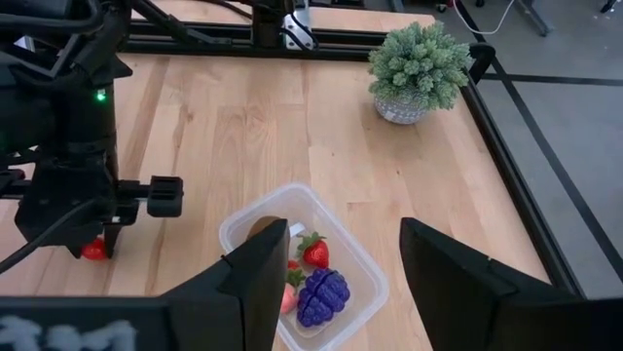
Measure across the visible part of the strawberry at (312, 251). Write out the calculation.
Actual size ≈ 3.6 cm
Edges: (312, 233), (312, 264)
Apparent size = 264 - 233 = 31 px
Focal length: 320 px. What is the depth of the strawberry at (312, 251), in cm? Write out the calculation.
Depth = focal length * actual size / apparent size = 320 * 3.6 / 31 = 37.2 cm
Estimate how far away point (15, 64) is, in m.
0.211
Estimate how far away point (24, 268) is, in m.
0.346
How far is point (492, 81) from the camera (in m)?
2.050
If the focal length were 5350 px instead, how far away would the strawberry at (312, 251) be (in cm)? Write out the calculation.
Depth = focal length * actual size / apparent size = 5350 * 3.6 / 31 = 621.3 cm
